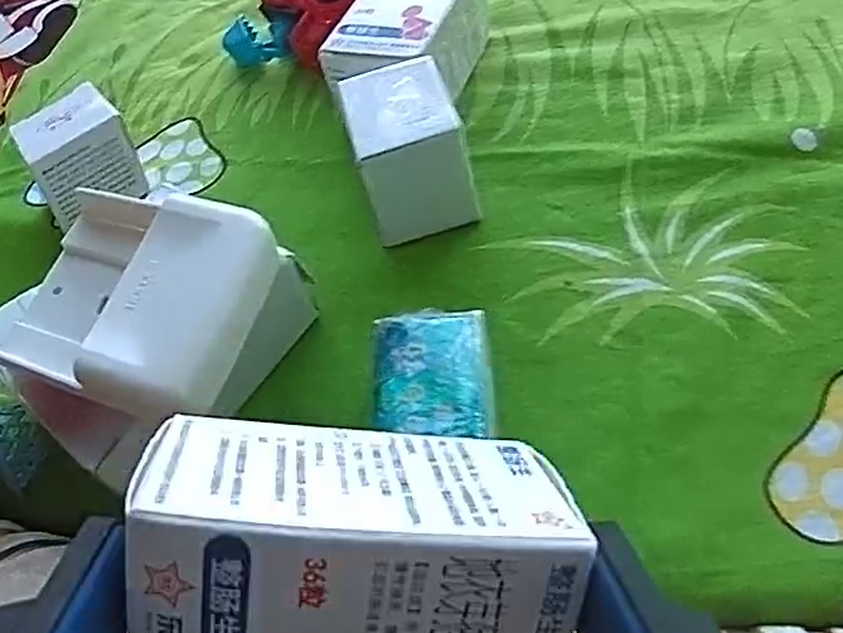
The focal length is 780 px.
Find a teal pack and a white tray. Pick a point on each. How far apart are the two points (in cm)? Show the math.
Teal pack: at (429, 372), depth ≈ 20.5 cm
White tray: at (153, 322), depth ≈ 19.8 cm
Offset across the image ≈ 7.3 cm
Depth offset = 20.5 − 19.8 = 0.7 cm
Total distance = √(offset across the image² + depth offset²) = √(7.3² + 0.7²) = 7.3 cm
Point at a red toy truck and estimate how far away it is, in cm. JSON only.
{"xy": [304, 13], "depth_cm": 31.5}
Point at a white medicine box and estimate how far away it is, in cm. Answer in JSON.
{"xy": [354, 580], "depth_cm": 10.2}
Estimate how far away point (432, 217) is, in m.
0.257
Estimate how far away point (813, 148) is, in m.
0.242
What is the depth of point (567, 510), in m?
0.113
